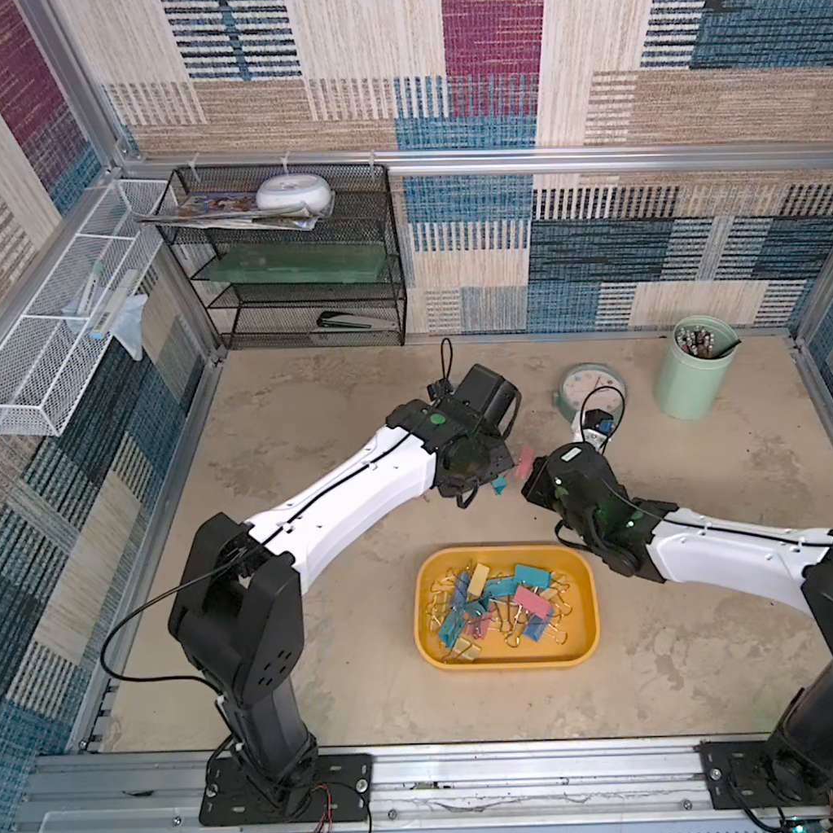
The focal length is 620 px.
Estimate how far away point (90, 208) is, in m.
0.86
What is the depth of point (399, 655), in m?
0.85
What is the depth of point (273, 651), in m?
0.47
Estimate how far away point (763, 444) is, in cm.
106.7
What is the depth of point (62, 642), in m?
0.82
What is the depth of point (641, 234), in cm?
109.8
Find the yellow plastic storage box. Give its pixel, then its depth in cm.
(478, 608), 83.7 cm
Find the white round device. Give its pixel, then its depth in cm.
(292, 190), 90.9 cm
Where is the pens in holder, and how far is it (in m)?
(699, 343), 0.977 m
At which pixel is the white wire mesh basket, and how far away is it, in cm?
(32, 385), 71.2 cm
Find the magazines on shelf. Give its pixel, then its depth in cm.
(203, 210), 92.8 cm
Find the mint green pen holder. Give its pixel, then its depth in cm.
(690, 387), 105.3 cm
